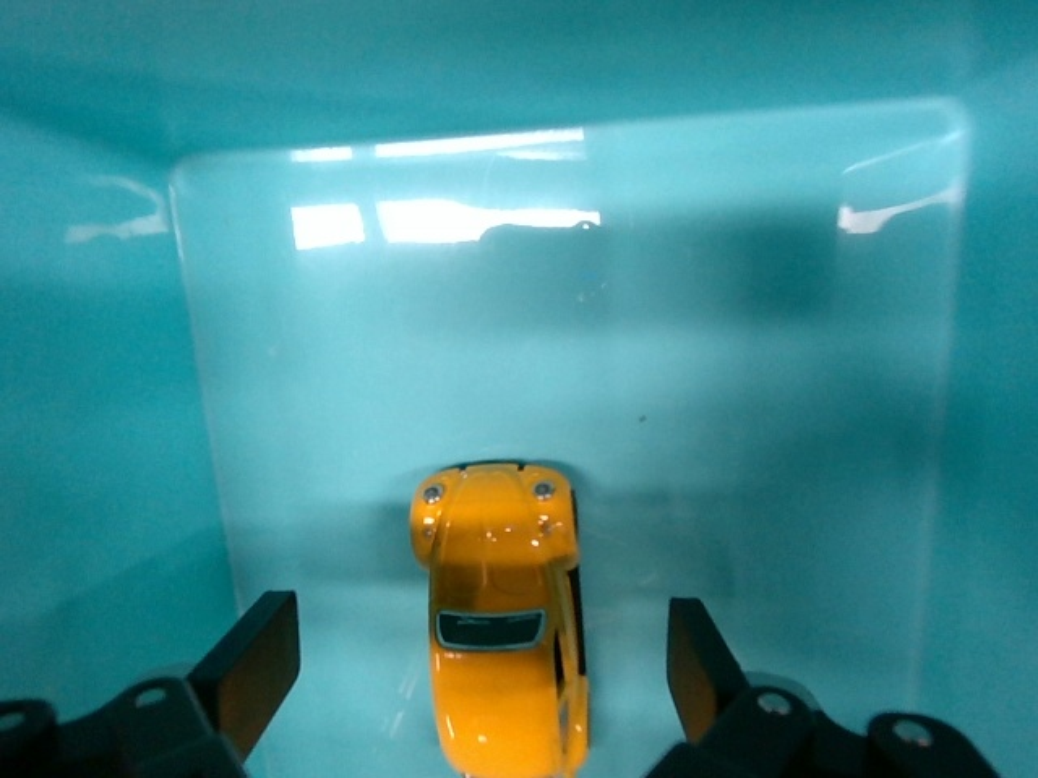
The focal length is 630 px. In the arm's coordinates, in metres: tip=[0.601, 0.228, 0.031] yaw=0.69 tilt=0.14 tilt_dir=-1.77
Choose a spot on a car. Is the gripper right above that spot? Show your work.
Car: at (498, 634)
Spot straight below the gripper: (484, 633)
Gap right in the picture ≈ 0.004 m
Gap up in the picture ≈ 0.000 m
Picture right, in the arm's axes = (cos(yaw), sin(yaw)) = (cos(0.69), sin(0.69)) = (0.771, 0.637)
Picture up, in the arm's axes = (-sin(yaw), cos(yaw)) = (-0.637, 0.771)
Move = gap right · picture right + gap up · picture up = 0.004 · (0.771, 0.637) + 0.000 · (-0.637, 0.771) = (0.003, 0.003) m
Target = tip + move = (0.601, 0.228) + (0.003, 0.003) = (0.604, 0.231) m
Distance to move = √(0.003² + 0.003²) = 0.004 m
Lined up (within 0.02 m)? 0.004 < 0.02, so yes
